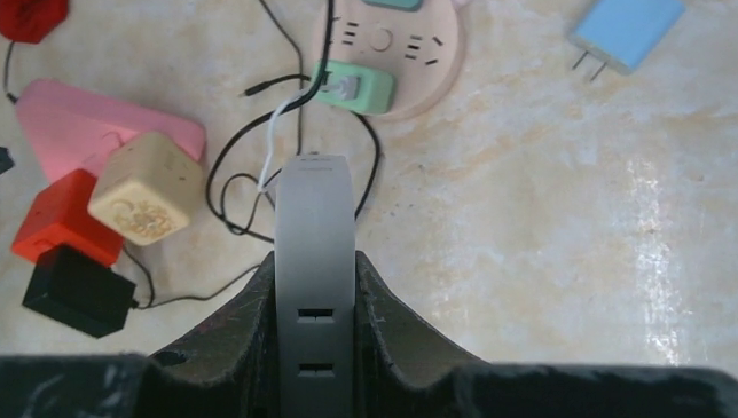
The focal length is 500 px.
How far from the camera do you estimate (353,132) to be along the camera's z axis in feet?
1.212

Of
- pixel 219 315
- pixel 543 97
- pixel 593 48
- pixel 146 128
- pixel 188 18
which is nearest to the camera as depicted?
pixel 219 315

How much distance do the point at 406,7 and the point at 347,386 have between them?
0.863 ft

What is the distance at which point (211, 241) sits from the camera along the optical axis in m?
0.415

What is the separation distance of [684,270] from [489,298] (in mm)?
116

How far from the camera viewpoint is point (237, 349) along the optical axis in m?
0.079

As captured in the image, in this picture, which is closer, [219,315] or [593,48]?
[219,315]

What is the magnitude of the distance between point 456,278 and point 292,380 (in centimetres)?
25.9

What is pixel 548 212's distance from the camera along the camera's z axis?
332mm

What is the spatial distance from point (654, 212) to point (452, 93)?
14.6cm

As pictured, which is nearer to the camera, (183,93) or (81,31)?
(183,93)

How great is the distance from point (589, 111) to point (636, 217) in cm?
7.1

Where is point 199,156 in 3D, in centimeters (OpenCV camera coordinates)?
(-13.8, -4.3, 39.4)

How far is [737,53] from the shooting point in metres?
0.295

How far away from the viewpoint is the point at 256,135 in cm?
39.5

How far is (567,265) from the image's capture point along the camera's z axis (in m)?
0.331

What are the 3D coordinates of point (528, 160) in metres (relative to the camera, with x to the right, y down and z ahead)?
(0.105, -0.032, 0.333)

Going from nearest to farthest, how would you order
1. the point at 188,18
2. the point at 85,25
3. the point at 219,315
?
1. the point at 219,315
2. the point at 188,18
3. the point at 85,25

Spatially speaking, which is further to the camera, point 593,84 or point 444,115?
point 444,115

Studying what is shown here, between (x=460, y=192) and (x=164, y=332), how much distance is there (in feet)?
0.951

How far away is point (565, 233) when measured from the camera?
0.330 m

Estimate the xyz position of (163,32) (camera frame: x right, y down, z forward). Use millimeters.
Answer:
(-181, -155, 417)

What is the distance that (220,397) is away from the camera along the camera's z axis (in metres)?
0.061
